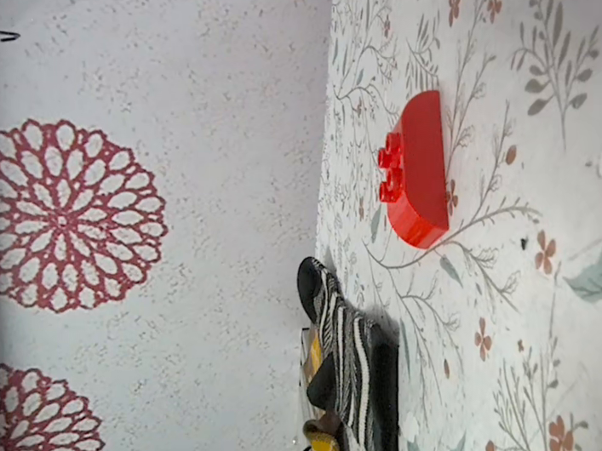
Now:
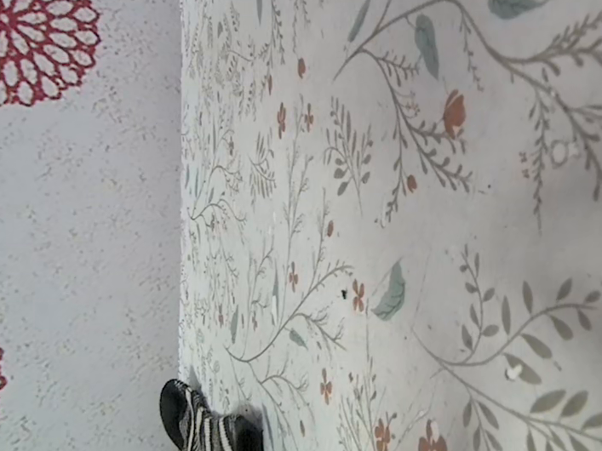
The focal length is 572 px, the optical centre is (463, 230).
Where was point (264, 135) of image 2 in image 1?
[429, 19]
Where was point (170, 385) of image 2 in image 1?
[308, 261]
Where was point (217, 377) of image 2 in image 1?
[353, 269]
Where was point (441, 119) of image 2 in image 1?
out of view
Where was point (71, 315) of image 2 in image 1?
[223, 177]
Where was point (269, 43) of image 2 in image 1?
out of view
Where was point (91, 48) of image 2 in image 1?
out of view
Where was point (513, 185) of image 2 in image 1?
out of view
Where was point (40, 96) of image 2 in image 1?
out of view
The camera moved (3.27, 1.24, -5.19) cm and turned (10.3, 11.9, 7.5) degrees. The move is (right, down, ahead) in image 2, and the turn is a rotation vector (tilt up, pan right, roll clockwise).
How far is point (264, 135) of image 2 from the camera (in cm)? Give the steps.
Match in image 1: (429, 19)
Lens distortion: small, but non-square pixels can throw off triangulation
Depth ~ 34.3 cm
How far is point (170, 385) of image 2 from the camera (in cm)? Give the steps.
Match in image 1: (308, 261)
Lens distortion: small, but non-square pixels can throw off triangulation
Depth ~ 57.0 cm
